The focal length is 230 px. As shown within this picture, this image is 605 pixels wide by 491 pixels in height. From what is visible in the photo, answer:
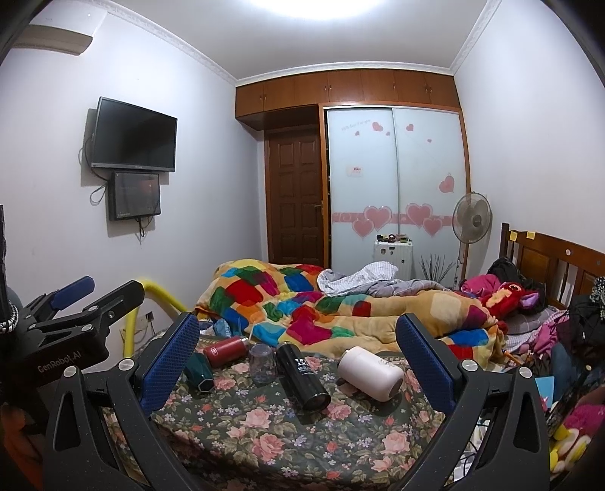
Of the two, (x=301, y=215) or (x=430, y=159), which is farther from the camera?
(x=301, y=215)

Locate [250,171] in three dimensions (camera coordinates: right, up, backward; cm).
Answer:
(-58.1, 101.8, -289.8)

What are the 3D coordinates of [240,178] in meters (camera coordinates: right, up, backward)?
(-0.655, 0.863, -2.675)

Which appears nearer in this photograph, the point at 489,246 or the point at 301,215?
the point at 489,246

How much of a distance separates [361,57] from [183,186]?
2193 millimetres

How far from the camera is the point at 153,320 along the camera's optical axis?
1.434 meters

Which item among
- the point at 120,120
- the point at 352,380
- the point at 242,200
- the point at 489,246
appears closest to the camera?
the point at 352,380

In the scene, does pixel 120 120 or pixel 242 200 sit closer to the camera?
pixel 120 120

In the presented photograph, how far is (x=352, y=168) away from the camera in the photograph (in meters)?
2.229

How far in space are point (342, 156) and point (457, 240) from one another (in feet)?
4.880

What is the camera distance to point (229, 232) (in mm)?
2498

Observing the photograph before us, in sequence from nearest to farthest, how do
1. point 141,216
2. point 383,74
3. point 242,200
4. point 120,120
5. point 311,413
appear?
point 311,413 < point 120,120 < point 141,216 < point 383,74 < point 242,200

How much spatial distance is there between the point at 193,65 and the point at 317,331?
7.876ft

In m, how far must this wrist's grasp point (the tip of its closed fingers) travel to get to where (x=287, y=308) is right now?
0.980

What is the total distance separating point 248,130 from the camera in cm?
275.0

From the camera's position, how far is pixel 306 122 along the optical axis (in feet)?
8.798

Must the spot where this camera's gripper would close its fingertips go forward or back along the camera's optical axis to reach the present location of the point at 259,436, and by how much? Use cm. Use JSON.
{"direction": "forward", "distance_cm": 20.7}

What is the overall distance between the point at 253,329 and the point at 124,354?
0.994 metres

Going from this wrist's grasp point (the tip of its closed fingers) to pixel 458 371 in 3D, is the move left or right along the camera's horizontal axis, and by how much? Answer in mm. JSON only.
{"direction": "right", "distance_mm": 61}

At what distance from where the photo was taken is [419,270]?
215.3cm

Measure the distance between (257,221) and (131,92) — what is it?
2356 mm

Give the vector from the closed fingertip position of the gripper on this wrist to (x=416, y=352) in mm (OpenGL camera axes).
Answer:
(55, -10, 40)

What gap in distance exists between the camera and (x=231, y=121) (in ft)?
7.697

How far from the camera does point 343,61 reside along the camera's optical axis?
6.104 ft

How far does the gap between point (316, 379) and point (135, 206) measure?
1407 mm

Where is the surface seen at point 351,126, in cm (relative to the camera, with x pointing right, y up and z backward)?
(58.7, 127.4, -213.5)

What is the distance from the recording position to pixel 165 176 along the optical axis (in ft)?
5.008
